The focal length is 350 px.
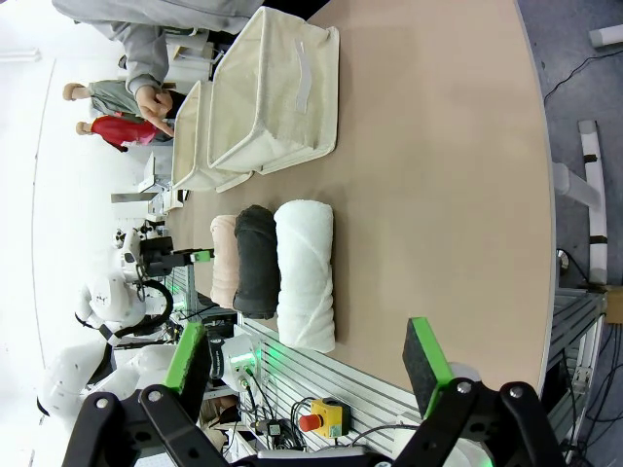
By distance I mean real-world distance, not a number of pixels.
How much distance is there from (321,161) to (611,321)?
0.930 meters

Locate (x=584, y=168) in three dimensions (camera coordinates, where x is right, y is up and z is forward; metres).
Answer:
(0.859, 0.226, 0.865)

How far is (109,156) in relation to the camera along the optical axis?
14.517 feet

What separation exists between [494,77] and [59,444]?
182.52 inches

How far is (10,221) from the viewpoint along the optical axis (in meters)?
3.415

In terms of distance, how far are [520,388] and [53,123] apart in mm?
5527

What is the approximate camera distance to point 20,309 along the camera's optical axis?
3.425 metres

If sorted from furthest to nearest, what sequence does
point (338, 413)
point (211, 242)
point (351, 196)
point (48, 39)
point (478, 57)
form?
1. point (48, 39)
2. point (211, 242)
3. point (338, 413)
4. point (351, 196)
5. point (478, 57)

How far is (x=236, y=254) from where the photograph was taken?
80.4 centimetres

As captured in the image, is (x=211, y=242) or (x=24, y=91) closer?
(x=211, y=242)

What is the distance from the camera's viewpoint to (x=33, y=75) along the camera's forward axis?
3526 mm

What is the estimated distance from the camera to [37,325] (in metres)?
3.561

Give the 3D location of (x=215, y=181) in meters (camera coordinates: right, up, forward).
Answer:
(-0.234, 0.141, 0.816)

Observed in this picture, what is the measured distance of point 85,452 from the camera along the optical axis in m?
0.074

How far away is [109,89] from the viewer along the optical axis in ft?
7.396

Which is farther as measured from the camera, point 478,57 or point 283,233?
point 283,233

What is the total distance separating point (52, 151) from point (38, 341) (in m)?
2.605

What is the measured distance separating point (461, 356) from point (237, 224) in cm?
47.2

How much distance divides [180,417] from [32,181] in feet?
17.185

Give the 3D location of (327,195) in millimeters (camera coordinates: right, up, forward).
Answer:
(22, 69, 535)

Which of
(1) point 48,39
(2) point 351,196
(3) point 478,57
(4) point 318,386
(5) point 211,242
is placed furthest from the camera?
(1) point 48,39

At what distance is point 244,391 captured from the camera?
115.5cm

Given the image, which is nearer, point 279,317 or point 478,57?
point 478,57
